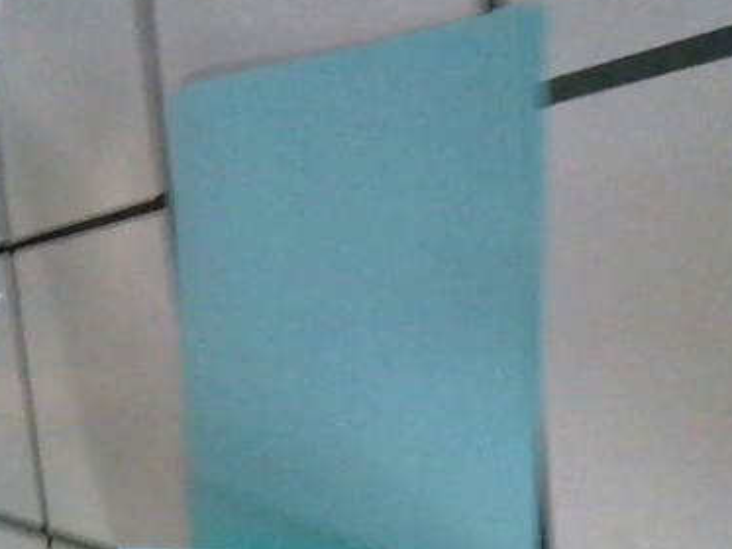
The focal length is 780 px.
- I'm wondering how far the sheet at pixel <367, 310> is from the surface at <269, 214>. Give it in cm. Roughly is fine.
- About 3 centimetres apart.
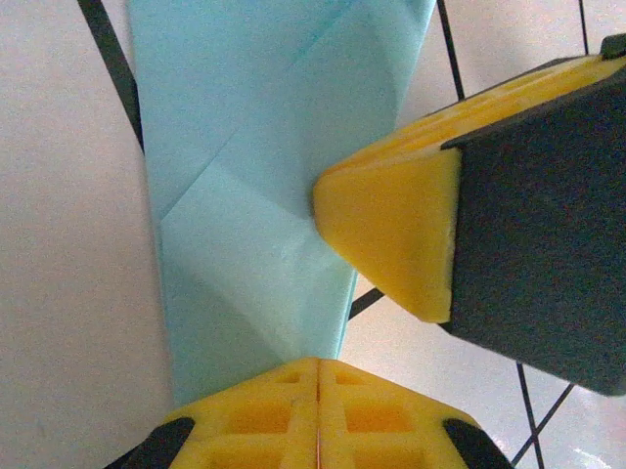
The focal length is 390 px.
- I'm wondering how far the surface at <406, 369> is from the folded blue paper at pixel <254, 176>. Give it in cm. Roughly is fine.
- About 8 centimetres apart.
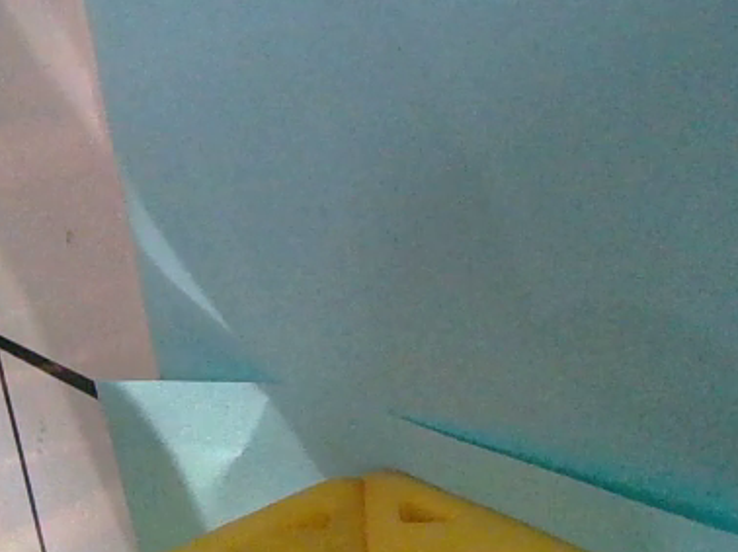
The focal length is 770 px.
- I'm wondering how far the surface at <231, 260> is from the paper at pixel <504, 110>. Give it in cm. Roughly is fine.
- About 5 centimetres apart.
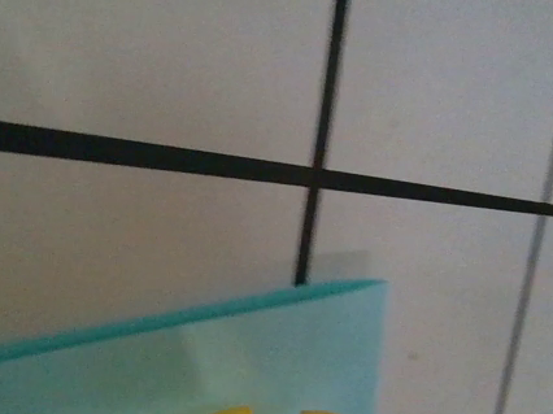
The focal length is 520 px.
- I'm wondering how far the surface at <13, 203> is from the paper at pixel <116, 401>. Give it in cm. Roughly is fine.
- About 4 centimetres apart.
